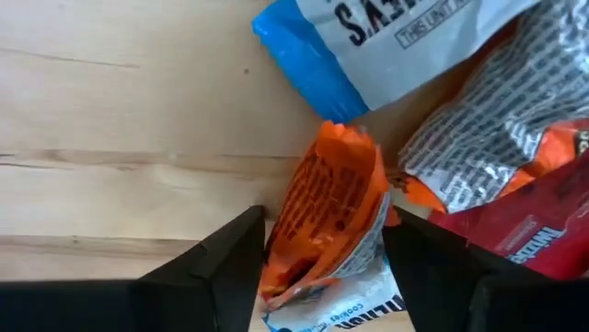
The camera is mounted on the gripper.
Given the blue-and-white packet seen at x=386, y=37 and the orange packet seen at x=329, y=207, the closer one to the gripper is the orange packet.
